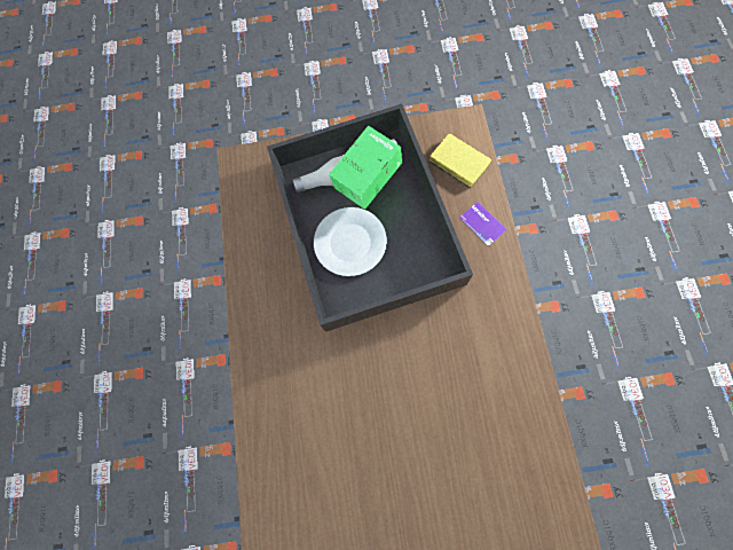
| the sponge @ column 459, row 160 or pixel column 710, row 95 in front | The sponge @ column 459, row 160. |
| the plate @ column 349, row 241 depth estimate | 94 cm. |
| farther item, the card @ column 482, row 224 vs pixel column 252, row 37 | Pixel column 252, row 37. |
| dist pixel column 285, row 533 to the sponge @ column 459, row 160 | 80 cm. |
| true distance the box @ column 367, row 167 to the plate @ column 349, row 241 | 16 cm. |
